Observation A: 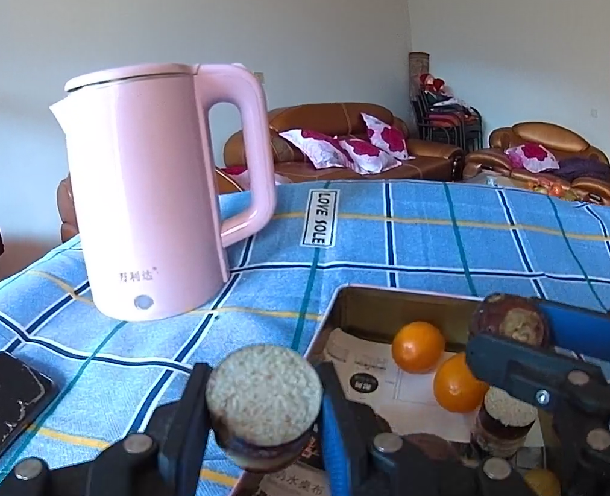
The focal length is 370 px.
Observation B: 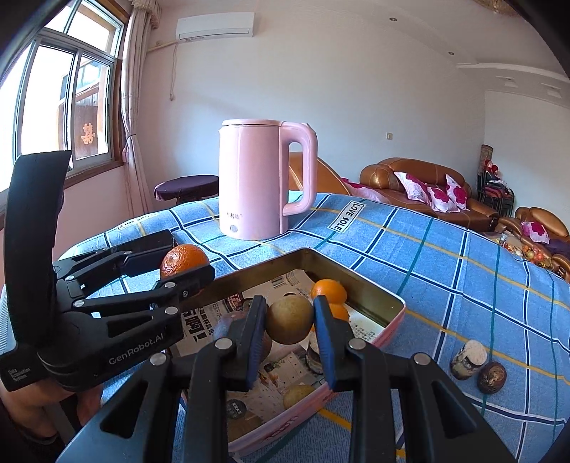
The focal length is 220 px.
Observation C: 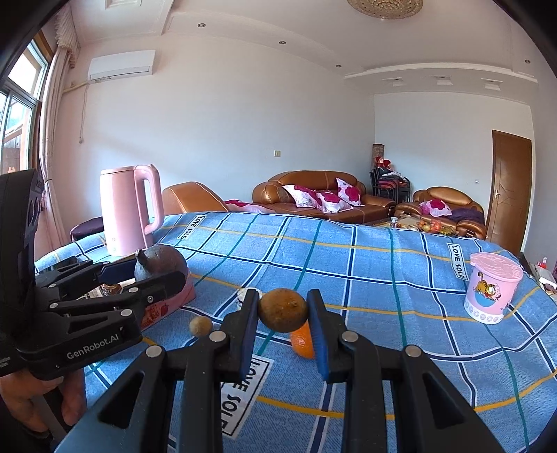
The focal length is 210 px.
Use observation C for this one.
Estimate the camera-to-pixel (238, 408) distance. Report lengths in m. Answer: 0.137 meters.
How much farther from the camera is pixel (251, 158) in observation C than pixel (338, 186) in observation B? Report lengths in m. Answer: 1.486 meters.
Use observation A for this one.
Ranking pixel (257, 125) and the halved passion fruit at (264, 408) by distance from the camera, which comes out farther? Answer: Pixel (257, 125).
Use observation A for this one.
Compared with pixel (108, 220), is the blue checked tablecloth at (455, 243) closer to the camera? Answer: No.
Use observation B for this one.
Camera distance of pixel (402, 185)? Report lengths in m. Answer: 2.041 meters.
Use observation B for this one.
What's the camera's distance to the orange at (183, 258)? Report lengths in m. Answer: 0.163 meters.
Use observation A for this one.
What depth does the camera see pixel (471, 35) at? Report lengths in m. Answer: 3.513 meters.
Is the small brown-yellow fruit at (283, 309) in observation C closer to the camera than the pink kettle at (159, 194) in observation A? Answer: Yes.
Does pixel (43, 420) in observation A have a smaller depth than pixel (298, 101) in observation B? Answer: Yes.
